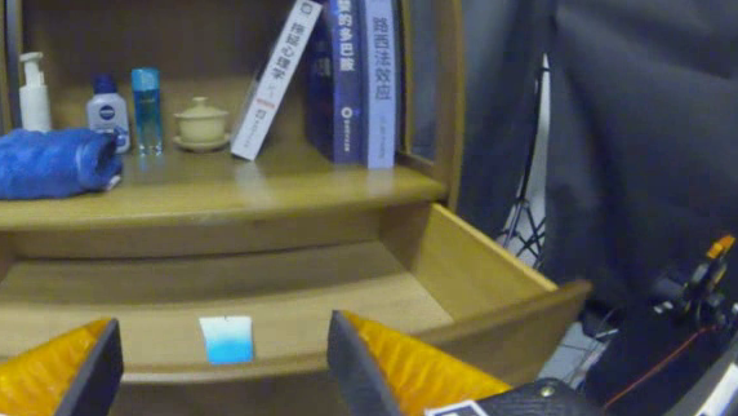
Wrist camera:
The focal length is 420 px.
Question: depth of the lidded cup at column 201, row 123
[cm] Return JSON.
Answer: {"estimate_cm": 54.5}

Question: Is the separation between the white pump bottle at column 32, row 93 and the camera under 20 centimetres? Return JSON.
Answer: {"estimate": false}

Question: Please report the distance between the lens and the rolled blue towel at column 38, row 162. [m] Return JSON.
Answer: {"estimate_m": 0.310}

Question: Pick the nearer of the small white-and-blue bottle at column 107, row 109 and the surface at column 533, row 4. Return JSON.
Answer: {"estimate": "small white-and-blue bottle at column 107, row 109"}

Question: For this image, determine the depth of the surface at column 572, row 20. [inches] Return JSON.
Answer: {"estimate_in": 38.0}

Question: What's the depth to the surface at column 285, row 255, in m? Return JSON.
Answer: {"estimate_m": 0.519}

